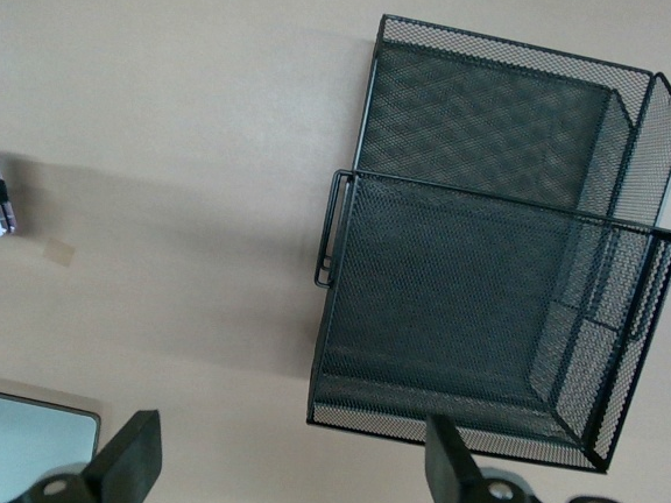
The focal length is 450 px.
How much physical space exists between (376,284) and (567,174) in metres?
0.23

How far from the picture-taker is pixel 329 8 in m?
0.44

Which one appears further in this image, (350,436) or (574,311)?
(350,436)

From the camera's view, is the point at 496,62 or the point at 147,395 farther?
the point at 147,395

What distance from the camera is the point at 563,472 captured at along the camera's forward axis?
0.53 m

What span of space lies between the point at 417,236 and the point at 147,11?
0.35 metres

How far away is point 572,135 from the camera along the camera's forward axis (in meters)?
0.47

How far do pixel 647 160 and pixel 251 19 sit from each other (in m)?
0.38

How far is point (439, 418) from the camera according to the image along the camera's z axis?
0.14m

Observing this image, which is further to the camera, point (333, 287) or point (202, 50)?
point (202, 50)

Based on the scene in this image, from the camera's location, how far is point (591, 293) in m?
0.42

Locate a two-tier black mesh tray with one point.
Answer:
(336, 228)

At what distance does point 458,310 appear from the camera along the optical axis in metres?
0.49

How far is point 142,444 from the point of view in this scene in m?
0.13

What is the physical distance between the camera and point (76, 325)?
48.7cm

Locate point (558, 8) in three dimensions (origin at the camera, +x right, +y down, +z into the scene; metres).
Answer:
(0.220, -0.240, 0.449)

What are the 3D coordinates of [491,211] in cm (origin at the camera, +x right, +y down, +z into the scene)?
(16.3, -4.2, 47.6)

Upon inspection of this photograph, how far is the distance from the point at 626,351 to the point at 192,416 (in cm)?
43.6
